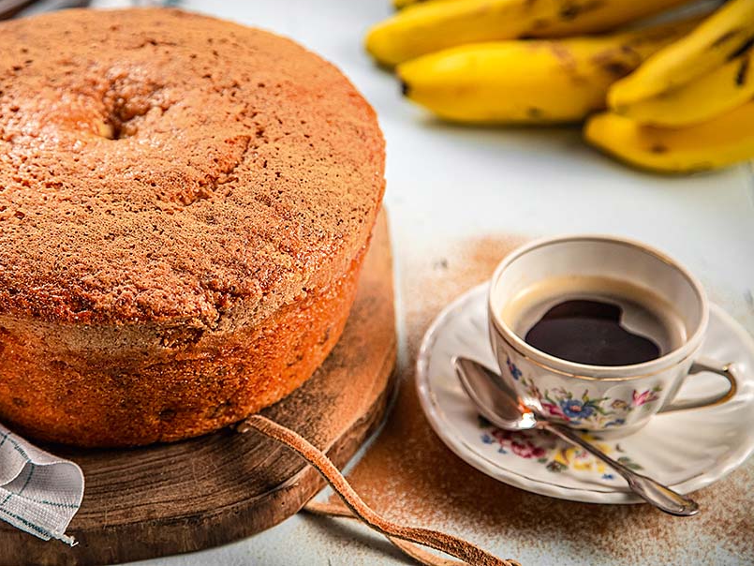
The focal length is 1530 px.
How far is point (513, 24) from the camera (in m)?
0.810
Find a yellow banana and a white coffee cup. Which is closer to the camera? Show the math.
Yellow banana: pixel (531, 75), depth ≈ 78.6 cm
White coffee cup: pixel (600, 381), depth ≈ 55.9 cm
Depths: 55.9 < 78.6
Closer: white coffee cup
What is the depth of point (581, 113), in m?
0.802
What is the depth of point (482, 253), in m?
0.724
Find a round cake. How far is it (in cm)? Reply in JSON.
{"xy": [114, 218], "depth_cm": 56.4}
